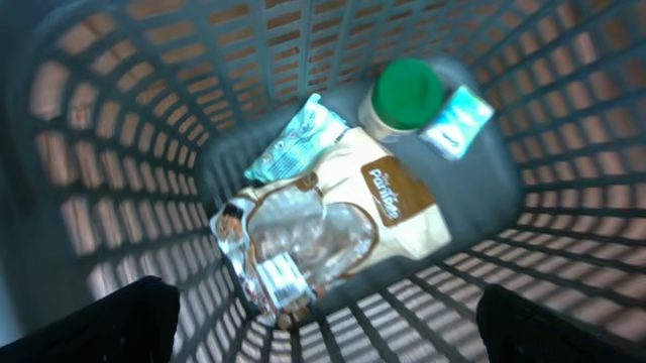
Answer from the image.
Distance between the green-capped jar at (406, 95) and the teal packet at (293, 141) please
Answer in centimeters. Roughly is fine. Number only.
13
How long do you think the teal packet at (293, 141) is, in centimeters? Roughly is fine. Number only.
11
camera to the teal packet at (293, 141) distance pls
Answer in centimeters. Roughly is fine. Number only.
35
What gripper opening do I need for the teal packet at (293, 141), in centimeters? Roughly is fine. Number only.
5
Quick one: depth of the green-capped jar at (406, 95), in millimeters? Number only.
322
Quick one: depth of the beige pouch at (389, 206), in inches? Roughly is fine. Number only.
13
